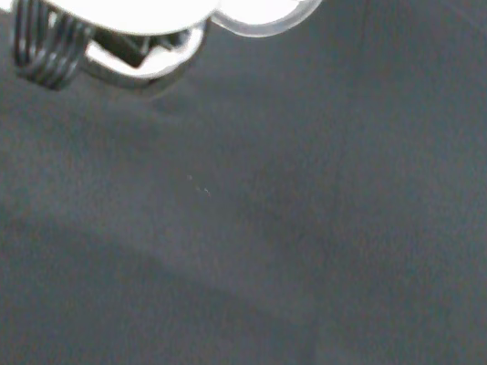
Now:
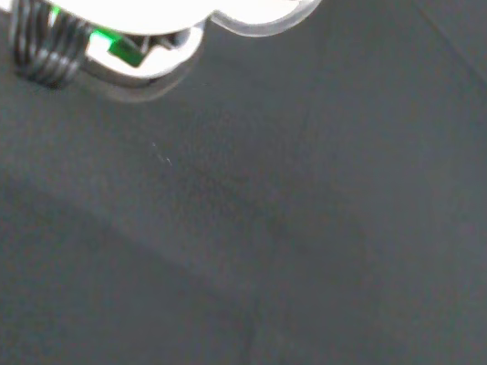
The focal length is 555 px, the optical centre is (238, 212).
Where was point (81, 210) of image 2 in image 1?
[123, 246]
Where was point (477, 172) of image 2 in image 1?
out of view
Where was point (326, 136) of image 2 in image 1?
[368, 149]
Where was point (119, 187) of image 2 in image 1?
[159, 221]
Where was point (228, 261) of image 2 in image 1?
[277, 283]
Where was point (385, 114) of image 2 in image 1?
[432, 120]
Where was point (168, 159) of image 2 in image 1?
[204, 189]
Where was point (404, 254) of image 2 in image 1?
[474, 260]
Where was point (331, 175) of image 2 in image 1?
[379, 187]
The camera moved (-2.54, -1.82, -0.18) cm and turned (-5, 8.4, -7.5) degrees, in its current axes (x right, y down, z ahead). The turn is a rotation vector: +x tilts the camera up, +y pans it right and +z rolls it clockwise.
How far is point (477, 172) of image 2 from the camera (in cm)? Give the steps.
Match in image 1: out of view, so can't triangulate
Estimated depth ≈ 61.5 cm
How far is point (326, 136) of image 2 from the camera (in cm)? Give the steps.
Match in image 1: (368, 149)
Lens distortion: small
With the camera's turn undone = (368, 149) rotated by (5, -8.4, 7.5) degrees = (296, 114)
Parallax in x = 296 − 326 = -30 px
Pixels from centre = 296 − 238 = 58 px
Depth = (focal length × move right − pixels from centre × move ahead) ÷ parallax = (555 × (-2.54) − 58 × (-0.18)) ÷ (-30) = (-1409.7 − (-10.44)) ÷ (-30) = -1399.26 ÷ (-30) = 46.6 cm
